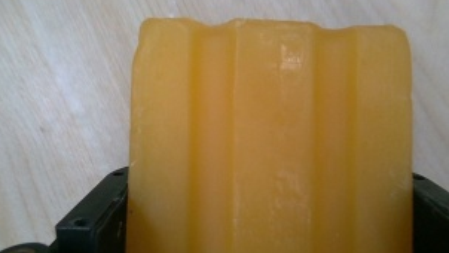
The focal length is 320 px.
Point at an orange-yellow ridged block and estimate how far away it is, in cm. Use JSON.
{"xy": [271, 182], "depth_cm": 7.1}
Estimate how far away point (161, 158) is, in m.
0.07
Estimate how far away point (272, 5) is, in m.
0.12
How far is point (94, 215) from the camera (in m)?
0.07
